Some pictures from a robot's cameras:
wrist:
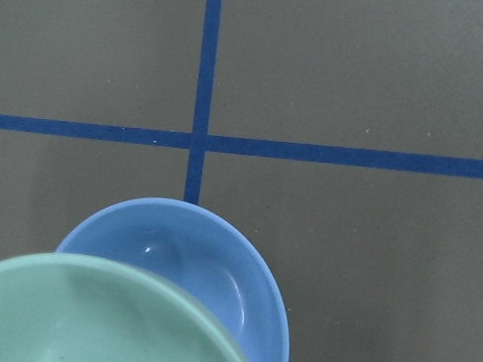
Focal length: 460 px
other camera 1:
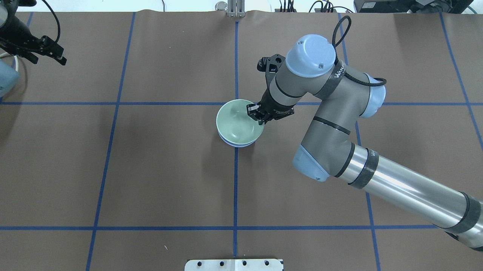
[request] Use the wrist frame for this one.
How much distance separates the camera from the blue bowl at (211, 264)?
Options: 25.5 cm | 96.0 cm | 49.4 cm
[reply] 25.5 cm
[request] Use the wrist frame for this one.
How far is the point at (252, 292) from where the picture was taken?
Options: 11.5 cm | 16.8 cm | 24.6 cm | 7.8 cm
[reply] 24.6 cm
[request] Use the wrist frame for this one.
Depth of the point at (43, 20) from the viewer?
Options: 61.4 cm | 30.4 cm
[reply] 30.4 cm
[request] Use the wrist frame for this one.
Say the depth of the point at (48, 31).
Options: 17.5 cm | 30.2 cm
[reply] 30.2 cm
